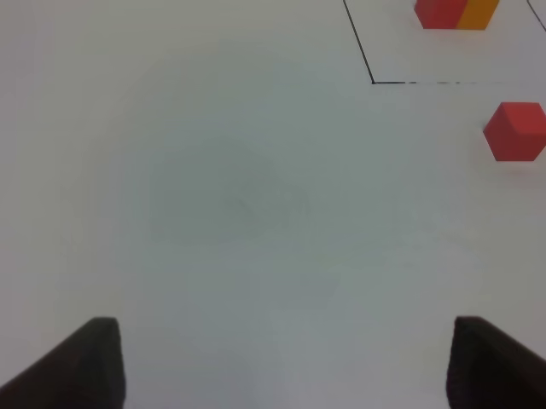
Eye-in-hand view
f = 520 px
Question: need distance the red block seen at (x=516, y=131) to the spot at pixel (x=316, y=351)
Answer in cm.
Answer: 27

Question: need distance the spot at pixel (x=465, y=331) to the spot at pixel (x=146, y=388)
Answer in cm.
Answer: 27

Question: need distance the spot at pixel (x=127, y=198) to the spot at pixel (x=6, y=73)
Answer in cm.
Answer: 20

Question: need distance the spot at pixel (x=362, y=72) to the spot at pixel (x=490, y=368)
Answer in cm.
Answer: 49

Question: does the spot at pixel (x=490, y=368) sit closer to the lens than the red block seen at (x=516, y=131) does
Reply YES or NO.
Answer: YES.

